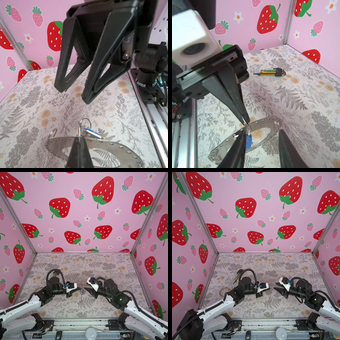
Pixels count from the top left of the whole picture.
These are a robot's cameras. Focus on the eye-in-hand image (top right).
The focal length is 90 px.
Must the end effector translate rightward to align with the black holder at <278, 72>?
Yes.

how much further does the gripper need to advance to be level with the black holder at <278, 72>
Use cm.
About 41.9 centimetres.

